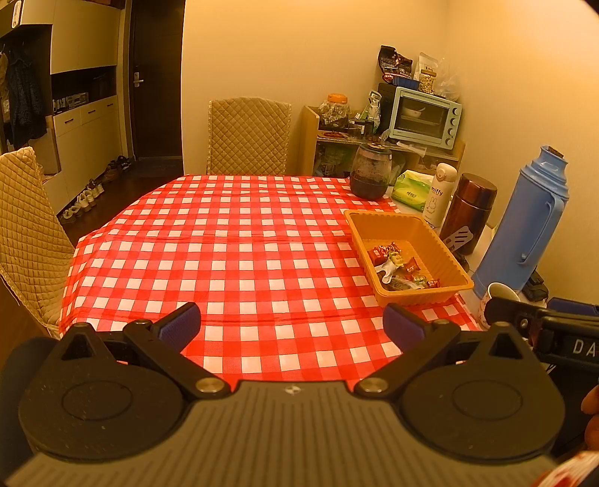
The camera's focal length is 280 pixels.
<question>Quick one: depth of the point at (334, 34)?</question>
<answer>130.4 centimetres</answer>
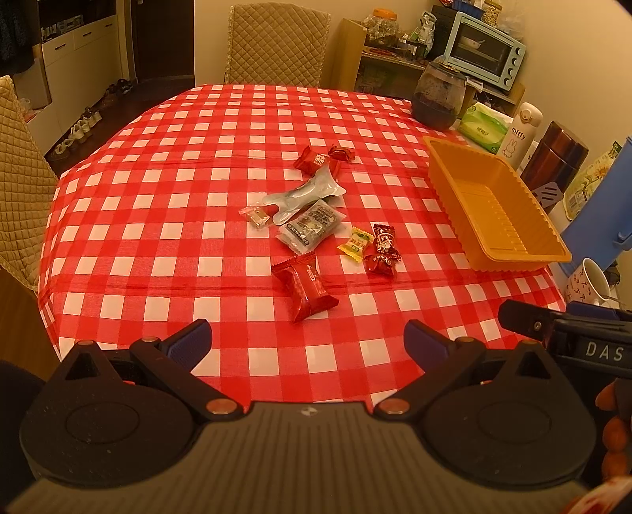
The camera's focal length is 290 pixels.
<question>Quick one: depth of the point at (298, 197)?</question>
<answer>37.8 centimetres</answer>
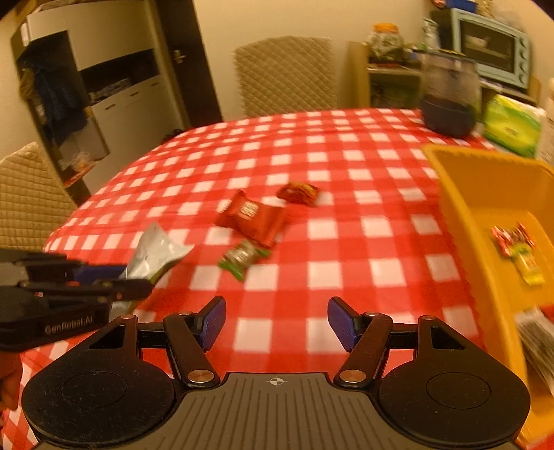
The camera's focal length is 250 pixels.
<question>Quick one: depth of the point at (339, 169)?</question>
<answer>33.4 centimetres</answer>
